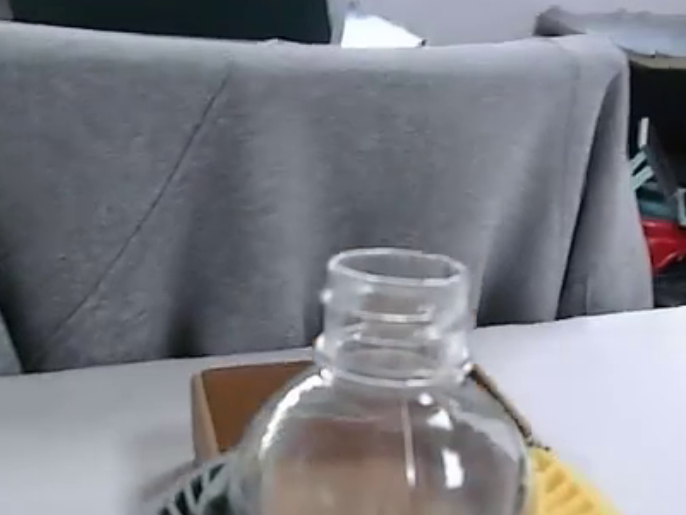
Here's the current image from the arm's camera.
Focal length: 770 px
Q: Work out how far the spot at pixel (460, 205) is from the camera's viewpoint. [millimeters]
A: 566
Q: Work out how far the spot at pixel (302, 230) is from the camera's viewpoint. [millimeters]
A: 546
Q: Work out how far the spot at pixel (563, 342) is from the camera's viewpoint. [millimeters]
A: 577
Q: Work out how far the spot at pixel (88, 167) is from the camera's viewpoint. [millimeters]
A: 494
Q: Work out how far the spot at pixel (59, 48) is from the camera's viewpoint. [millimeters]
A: 465
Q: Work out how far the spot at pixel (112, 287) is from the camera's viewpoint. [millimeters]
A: 533
